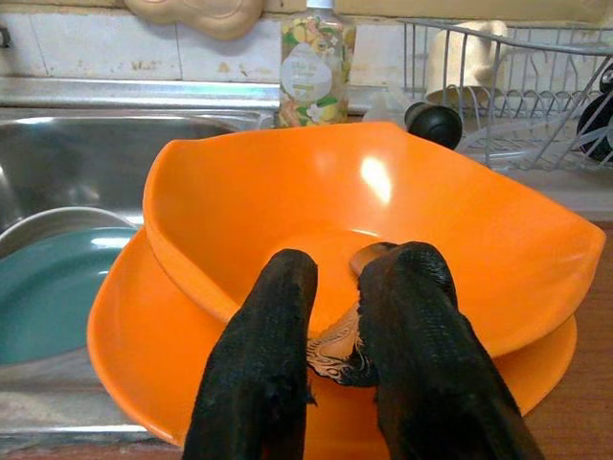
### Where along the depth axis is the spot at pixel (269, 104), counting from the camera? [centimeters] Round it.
About 52 cm.

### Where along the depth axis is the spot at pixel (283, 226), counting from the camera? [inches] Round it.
About 9 in.

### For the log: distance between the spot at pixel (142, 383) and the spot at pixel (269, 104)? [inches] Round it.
About 17 in.

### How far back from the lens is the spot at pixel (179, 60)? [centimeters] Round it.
About 53 cm.

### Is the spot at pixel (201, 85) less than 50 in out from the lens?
Yep.

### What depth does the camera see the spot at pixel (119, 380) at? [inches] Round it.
About 5 in.

